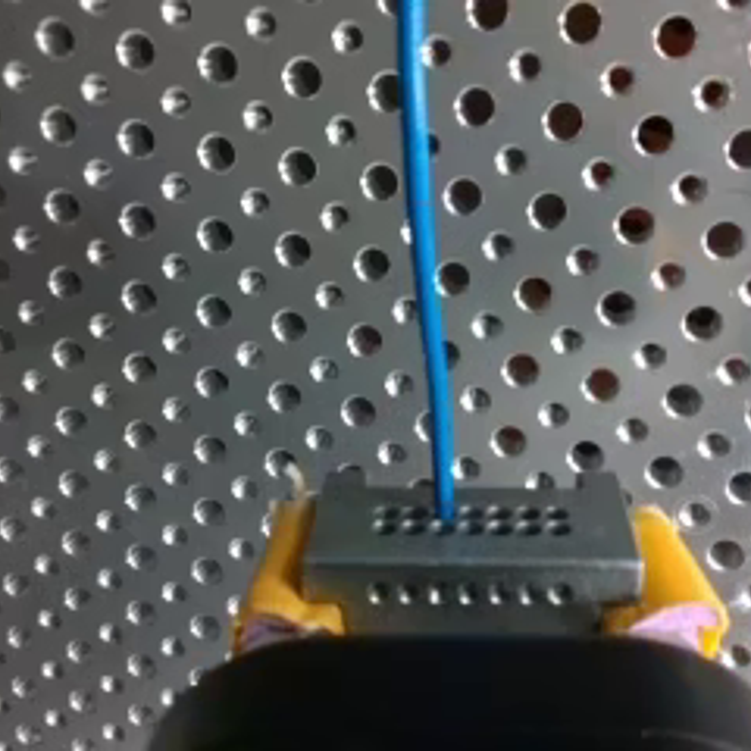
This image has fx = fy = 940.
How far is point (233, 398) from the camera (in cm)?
25.1
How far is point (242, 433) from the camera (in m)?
0.255
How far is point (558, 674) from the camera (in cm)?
7.8
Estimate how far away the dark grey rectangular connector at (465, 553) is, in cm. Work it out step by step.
Physical span ≈ 4.1 cm
Endpoints: (308, 553), (636, 553)
Span in the image = 636 - 308 = 328 px
Depth = focal length * physical span / span in the image = 940 * 4.1 / 328 = 11.7 cm
